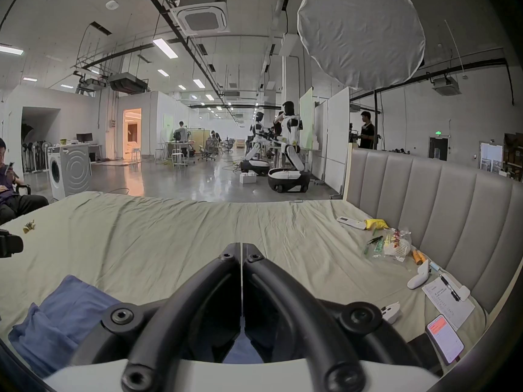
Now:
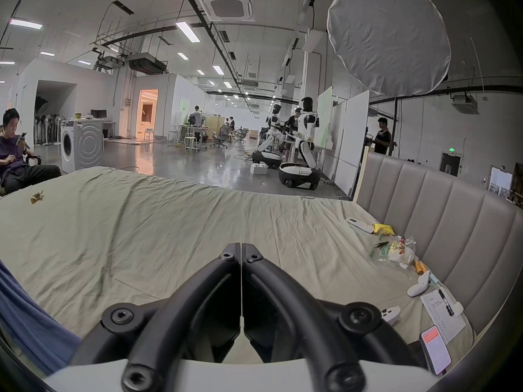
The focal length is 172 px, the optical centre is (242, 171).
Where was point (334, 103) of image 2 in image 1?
[316, 104]
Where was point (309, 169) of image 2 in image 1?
[297, 172]
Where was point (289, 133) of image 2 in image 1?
[274, 139]
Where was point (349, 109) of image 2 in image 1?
[331, 108]
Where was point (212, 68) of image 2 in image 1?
[192, 82]
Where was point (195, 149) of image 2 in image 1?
[183, 164]
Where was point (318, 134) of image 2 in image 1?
[303, 136]
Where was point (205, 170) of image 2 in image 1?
[196, 185]
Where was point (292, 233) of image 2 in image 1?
[282, 240]
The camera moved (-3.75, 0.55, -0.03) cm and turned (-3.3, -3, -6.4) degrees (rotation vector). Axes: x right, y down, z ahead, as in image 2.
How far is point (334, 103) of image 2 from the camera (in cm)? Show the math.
In image 1: (316, 104)
Lens distortion: too large to triangulate
Depth by eye ≈ 364.4 cm
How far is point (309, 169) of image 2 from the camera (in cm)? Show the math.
In image 1: (297, 172)
Lens distortion: small
Without the rotation = (297, 172) rotated by (3.3, 3, 6.4) degrees = (307, 169)
Shift in x = 307 − 309 = -2 px, too small to triangulate
Depth by eye ≈ 274.5 cm
